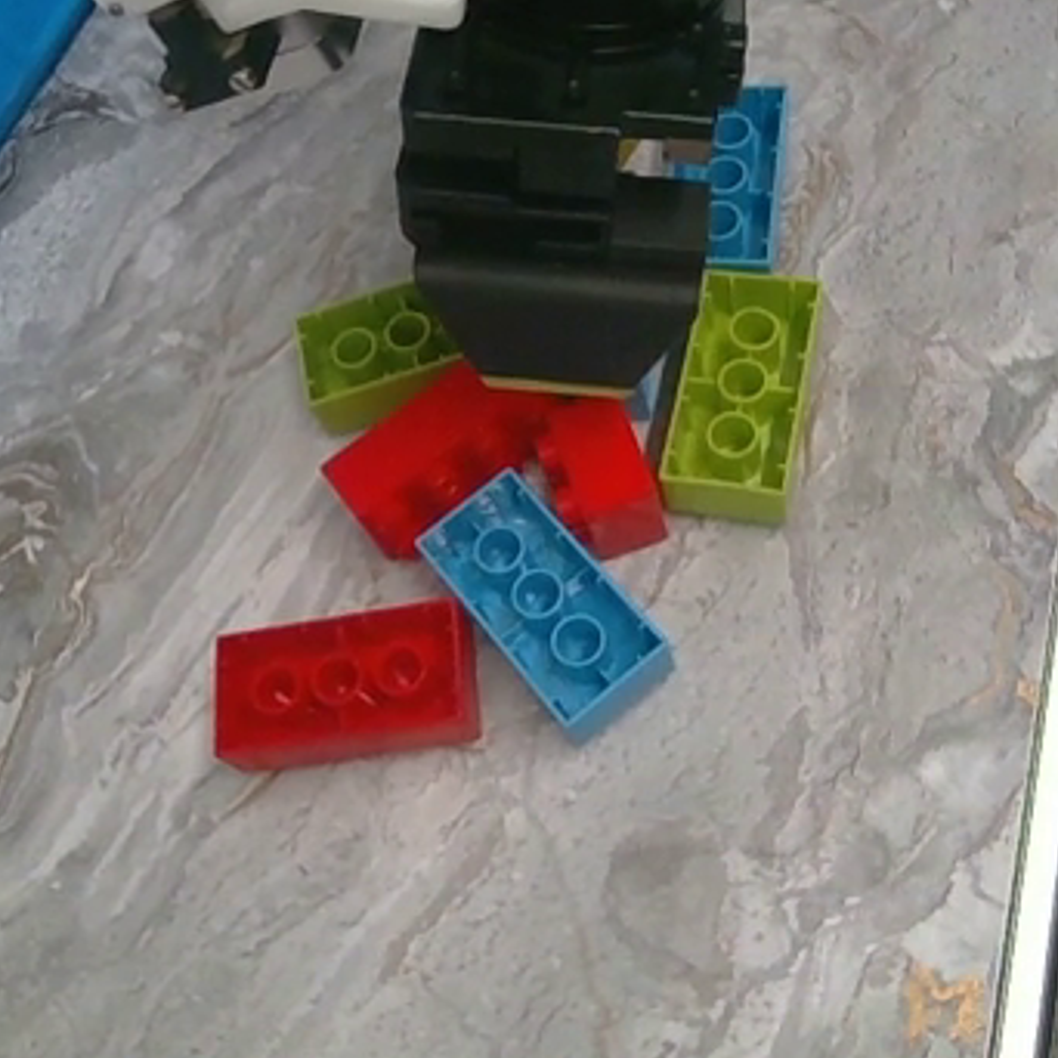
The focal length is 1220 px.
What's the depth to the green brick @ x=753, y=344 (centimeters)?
Maybe 32.8 centimeters.
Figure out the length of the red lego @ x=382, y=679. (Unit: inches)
That's around 2.6 inches.
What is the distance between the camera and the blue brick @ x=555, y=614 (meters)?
Roughly 0.296 meters.
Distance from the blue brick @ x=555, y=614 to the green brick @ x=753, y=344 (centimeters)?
It comes to 9.3 centimeters.
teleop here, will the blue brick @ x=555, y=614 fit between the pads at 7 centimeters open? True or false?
true
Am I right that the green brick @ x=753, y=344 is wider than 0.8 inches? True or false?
true
